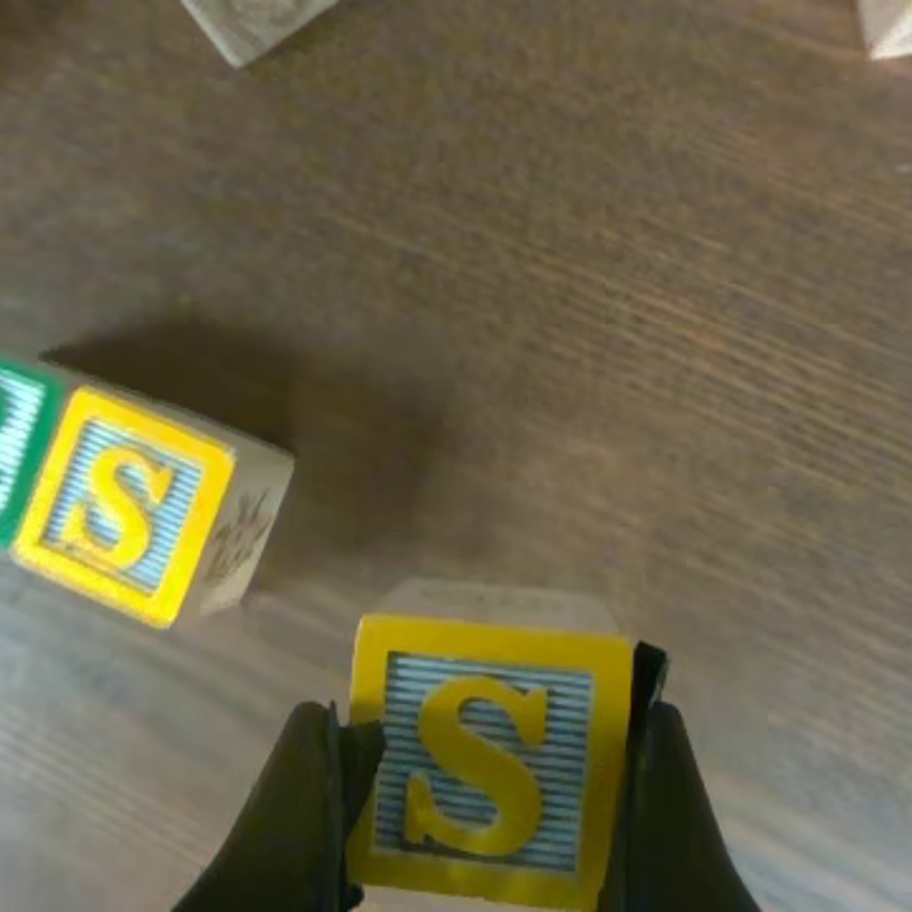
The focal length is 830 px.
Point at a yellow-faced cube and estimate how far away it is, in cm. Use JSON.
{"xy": [158, 492], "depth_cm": 13.1}
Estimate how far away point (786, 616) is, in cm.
14.7
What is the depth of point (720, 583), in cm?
14.9
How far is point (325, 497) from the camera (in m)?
0.159
